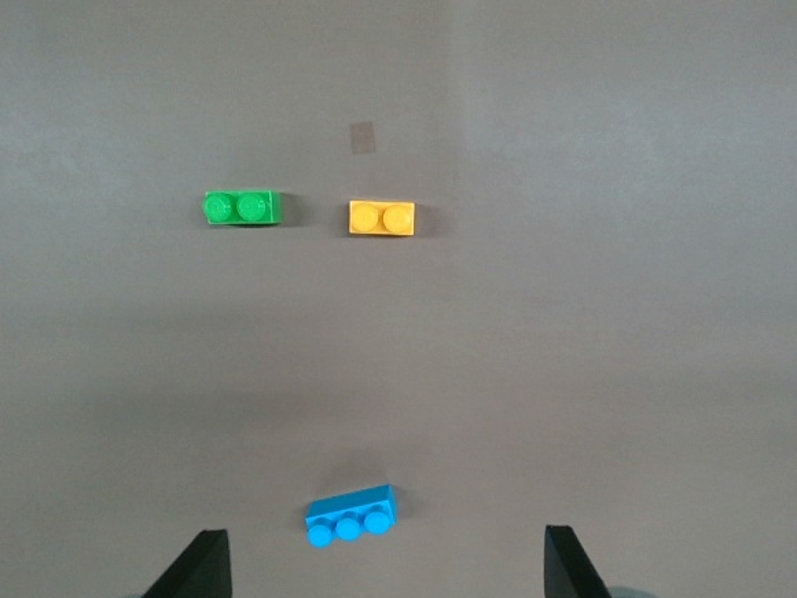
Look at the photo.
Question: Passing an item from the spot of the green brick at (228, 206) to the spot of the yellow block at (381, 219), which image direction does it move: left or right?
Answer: right

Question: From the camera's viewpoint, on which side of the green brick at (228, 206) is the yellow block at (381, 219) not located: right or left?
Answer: left

